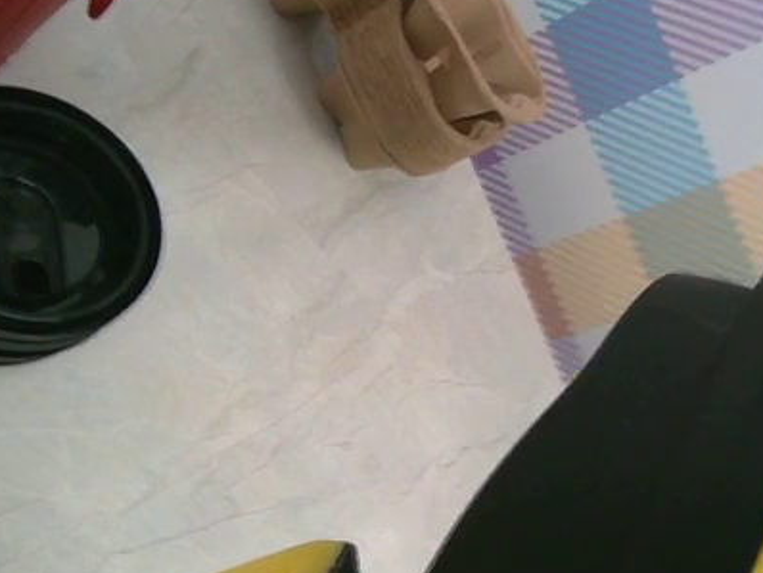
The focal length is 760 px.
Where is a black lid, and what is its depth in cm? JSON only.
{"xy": [14, 221], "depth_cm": 26.9}
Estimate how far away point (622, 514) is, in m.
0.07
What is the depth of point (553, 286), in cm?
70.8
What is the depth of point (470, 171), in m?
0.62
